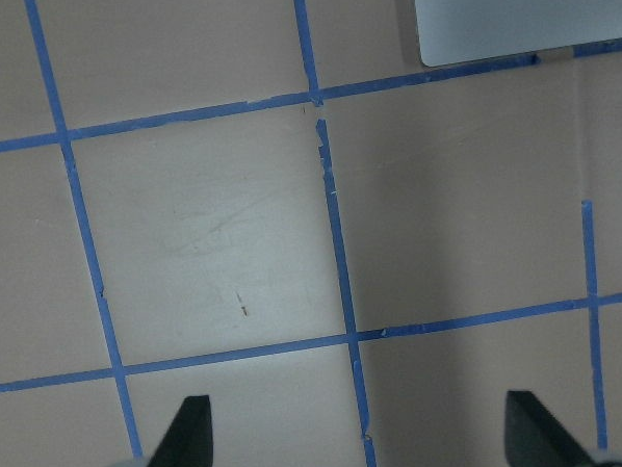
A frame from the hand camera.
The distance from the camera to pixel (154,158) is 18.1 inches.
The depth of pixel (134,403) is 20.0 inches.
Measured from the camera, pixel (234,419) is 20.1 inches away.
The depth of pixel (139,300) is 19.2 inches.
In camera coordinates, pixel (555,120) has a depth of 17.4 inches.
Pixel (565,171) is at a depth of 17.8 inches.
